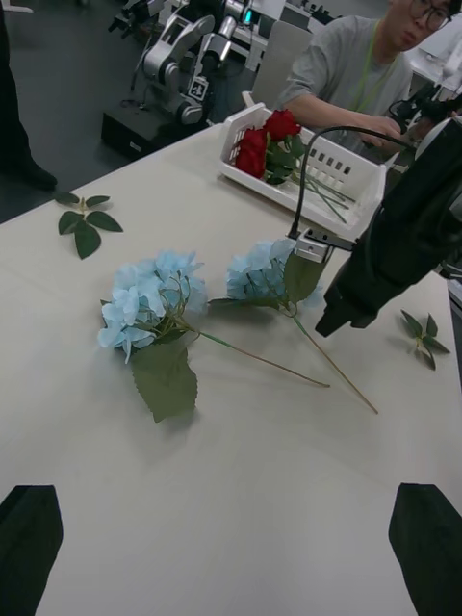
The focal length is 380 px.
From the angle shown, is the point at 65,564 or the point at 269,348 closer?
the point at 65,564

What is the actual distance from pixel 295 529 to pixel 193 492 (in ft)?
0.353

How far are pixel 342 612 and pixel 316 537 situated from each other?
6.0 cm

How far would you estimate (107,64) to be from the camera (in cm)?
335.9

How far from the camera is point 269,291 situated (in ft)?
1.749

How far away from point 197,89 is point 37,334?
2053 millimetres

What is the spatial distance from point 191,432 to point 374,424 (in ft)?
0.828

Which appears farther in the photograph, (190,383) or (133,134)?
(133,134)

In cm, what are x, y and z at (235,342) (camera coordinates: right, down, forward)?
(0.9, 4.6, 51.6)

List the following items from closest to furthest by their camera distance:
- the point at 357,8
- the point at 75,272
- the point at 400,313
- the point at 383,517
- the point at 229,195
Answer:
the point at 383,517 < the point at 75,272 < the point at 400,313 < the point at 229,195 < the point at 357,8

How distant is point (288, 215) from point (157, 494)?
64.8 cm

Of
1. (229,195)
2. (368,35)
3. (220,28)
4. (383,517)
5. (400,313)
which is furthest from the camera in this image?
(220,28)

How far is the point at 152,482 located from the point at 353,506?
21.9 centimetres

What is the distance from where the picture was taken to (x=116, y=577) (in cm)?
29.6

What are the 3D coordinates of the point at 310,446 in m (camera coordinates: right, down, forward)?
(0.095, 0.162, 0.440)

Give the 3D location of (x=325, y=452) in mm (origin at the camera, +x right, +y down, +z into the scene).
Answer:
(114, 170, 441)

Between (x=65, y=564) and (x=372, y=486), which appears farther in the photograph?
(x=372, y=486)

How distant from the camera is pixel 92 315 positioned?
466 mm

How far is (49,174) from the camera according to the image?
73.59 inches

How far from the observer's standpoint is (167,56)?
1.967 m

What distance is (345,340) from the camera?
599 mm

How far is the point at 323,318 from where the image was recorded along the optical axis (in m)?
0.504

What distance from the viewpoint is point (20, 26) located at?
10.758 ft
